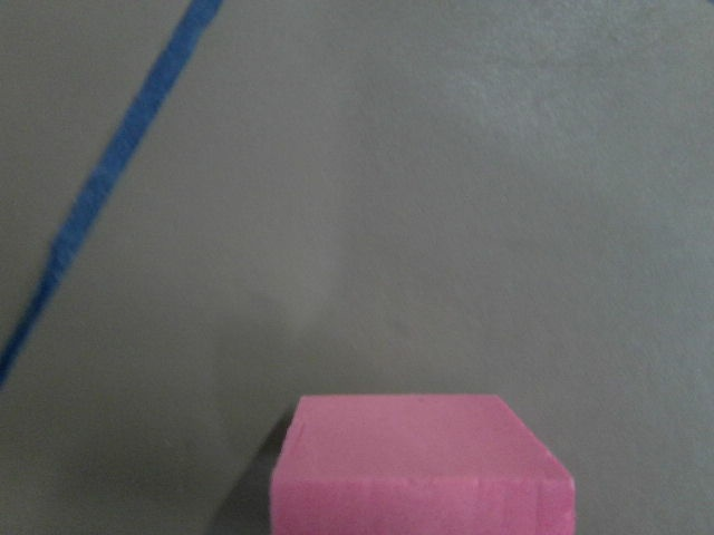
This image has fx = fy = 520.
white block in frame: No
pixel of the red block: [423, 469]
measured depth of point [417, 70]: 0.196 m
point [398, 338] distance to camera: 0.193 m
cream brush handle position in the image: Not visible
